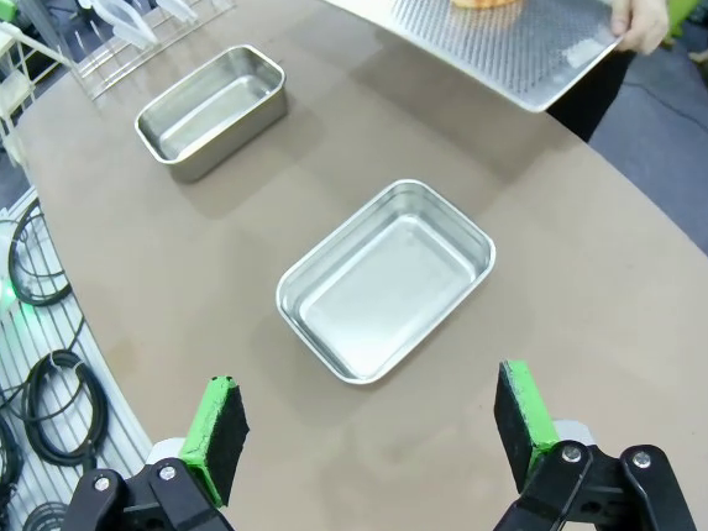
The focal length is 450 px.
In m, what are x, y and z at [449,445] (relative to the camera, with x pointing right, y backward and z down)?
(0.086, -0.375, 0.162)

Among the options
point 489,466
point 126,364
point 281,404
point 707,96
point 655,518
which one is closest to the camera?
point 655,518

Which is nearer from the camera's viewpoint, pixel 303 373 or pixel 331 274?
pixel 303 373

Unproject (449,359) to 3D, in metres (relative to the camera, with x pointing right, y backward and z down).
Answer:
(0.089, -0.405, 0.088)

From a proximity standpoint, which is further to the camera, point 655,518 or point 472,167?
point 472,167

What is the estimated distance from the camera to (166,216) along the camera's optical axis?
1.661 feet

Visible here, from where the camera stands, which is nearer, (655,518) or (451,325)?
(655,518)

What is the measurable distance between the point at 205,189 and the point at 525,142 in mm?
385

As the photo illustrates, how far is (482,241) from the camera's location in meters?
0.410

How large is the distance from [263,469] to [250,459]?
0.054 feet

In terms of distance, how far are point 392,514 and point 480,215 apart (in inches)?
12.23

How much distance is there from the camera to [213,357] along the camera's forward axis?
0.432 meters

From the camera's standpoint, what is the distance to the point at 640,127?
159.8cm

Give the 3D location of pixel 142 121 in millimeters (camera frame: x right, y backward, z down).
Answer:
(-267, -504, -183)

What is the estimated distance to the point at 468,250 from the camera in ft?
1.439

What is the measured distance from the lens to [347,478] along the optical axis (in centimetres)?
37.3

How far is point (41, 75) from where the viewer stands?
1.946m

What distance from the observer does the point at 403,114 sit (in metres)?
0.524

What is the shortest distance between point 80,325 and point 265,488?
0.442 metres

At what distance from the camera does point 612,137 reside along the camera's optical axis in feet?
5.212

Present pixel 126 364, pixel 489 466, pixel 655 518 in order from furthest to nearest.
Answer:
pixel 126 364
pixel 489 466
pixel 655 518

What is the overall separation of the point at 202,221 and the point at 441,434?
34.7cm

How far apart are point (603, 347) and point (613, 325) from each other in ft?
0.087
